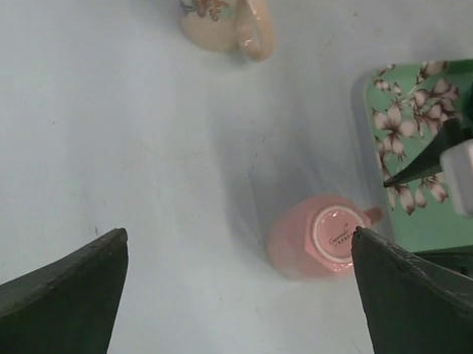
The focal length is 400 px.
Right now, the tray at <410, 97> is 415 mm from the gripper tips.
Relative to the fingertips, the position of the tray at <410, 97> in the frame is higher.
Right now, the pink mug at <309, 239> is 185 mm from the gripper tips.
